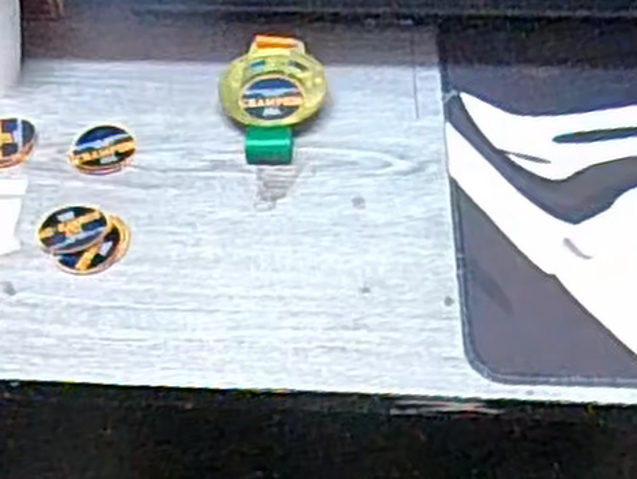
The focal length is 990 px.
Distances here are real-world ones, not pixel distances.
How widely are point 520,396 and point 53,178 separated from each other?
0.284 metres

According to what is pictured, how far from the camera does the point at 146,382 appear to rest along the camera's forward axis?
46.5cm

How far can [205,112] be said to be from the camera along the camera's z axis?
1.973 feet

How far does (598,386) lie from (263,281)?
6.69 inches

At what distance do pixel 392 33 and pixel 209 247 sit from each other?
224 mm

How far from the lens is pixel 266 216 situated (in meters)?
0.544

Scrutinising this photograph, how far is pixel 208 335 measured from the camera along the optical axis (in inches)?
19.16

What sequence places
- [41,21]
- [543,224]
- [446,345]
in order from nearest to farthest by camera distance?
1. [446,345]
2. [543,224]
3. [41,21]

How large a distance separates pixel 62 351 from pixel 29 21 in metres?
0.266

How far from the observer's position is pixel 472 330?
1.590 ft

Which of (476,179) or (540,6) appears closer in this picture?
(476,179)

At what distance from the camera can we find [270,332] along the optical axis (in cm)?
48.9

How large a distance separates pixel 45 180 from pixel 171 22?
0.554 feet

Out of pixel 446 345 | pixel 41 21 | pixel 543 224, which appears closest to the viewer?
pixel 446 345

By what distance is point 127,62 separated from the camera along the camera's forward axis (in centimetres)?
64.1

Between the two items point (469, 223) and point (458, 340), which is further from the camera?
point (469, 223)

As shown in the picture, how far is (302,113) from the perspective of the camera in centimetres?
58.4

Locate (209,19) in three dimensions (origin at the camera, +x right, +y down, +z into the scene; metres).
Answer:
(-0.076, -0.152, 0.673)

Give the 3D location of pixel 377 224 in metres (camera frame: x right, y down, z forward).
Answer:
(0.032, -0.008, 0.540)

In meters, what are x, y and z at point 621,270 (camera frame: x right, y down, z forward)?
(0.154, 0.016, 0.509)

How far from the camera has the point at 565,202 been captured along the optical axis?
54.2 centimetres

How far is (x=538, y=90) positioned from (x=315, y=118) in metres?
0.161

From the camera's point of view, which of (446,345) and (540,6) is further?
(540,6)
